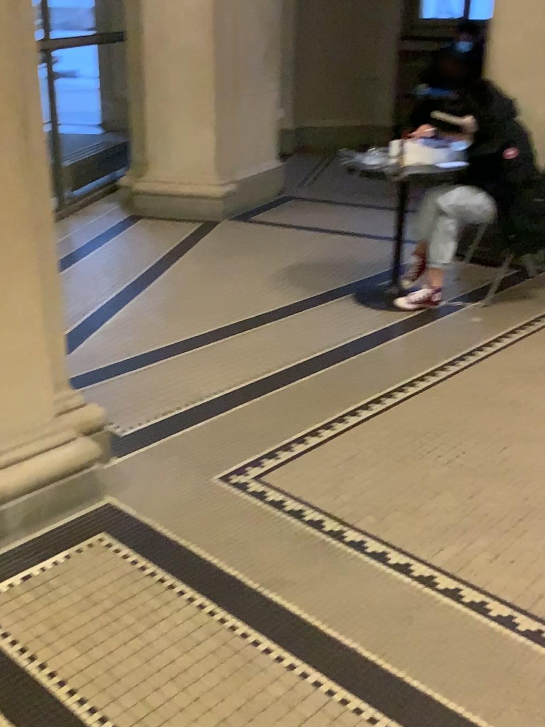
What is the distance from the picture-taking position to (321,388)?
361 centimetres

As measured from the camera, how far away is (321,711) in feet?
6.42

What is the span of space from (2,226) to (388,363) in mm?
1976

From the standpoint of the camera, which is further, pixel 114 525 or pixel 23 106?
pixel 114 525

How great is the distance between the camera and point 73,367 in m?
3.73

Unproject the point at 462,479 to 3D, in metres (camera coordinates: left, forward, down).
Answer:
(-0.63, 2.94, 0.39)

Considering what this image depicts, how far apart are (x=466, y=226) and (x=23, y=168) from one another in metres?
2.64

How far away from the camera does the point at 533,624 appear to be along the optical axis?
88.9 inches

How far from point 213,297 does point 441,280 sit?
1.22 m

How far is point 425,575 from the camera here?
2.45 metres

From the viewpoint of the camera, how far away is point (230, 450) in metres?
3.09

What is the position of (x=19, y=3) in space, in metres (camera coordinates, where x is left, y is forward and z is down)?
(0.64, 2.24, -0.91)

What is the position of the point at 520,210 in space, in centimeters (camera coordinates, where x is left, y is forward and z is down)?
(-123, 443, -76)

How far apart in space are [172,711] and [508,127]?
10.9ft

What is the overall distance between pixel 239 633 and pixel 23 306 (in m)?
1.09

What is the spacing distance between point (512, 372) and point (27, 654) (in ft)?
8.01

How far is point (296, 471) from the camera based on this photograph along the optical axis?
2971mm

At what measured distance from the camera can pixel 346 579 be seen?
2.42 meters

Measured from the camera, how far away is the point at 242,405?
3.44 metres
